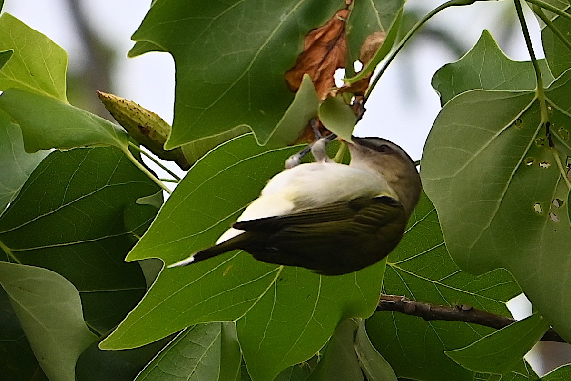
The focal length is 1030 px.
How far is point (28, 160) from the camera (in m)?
0.505
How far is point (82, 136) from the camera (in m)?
0.491
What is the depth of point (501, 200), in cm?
43.4
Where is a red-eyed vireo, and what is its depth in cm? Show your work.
Position in the image: (328, 211)
Edges: (170, 265), (418, 178)
Size in the image = √((418 - 170)² + (265 - 178)²) = 263 px
Real size ≈ 9.6 cm
Depth = focal length × real size / size in the image = 1030 × 9.6 / 263 = 37.6 cm
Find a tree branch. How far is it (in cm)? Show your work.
Position in the image: (452, 315)
Edges: (379, 301), (563, 340)
Size in the image = √((563 - 379)² + (340 - 301)²) = 188 px
Real size ≈ 8.6 cm
Depth = focal length × real size / size in the image = 1030 × 8.6 / 188 = 47.1 cm
